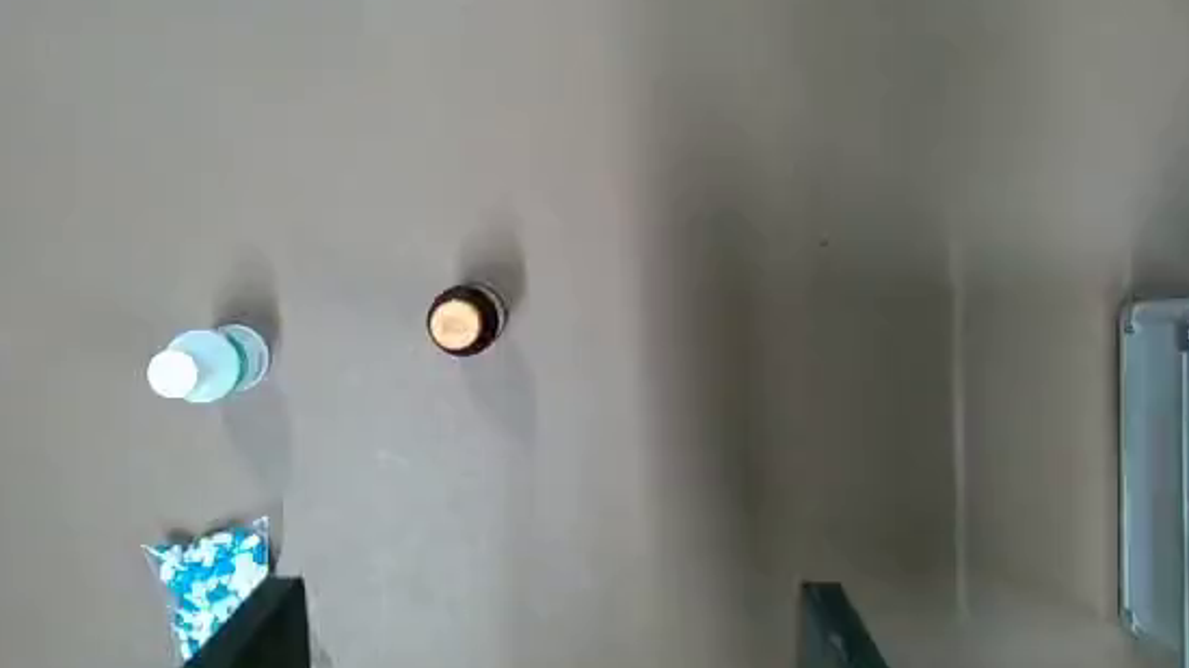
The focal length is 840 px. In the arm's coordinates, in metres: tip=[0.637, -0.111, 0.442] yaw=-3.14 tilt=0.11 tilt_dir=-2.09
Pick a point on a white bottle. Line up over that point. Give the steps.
White bottle: at (202, 366)
Going straight down, the gripper lands at: (568, 373)
Error right in the picture ≈ -0.222 m
Error up in the picture ≈ 0.013 m
Picture right, in the arm's axes = (cos(yaw), sin(yaw)) = (cos(-3.14), sin(-3.14)) = (-1.000, -0.002)
Picture up, in the arm's axes = (-sin(yaw), cos(yaw)) = (0.002, -1.000)
Move = error right × picture right + error up × picture up = -0.222 × (-1.000, -0.002) + 0.013 × (0.002, -1.000) = (0.222, -0.013) m
Goal = tip + move = (0.637, -0.111) + (0.222, -0.013) = (0.859, -0.124) m
Length of the move = √(0.222² + (-0.013)²) = 0.222 m
Lined up to begin with (within 0.02 m)? 0.222 ≥ 0.02, so no
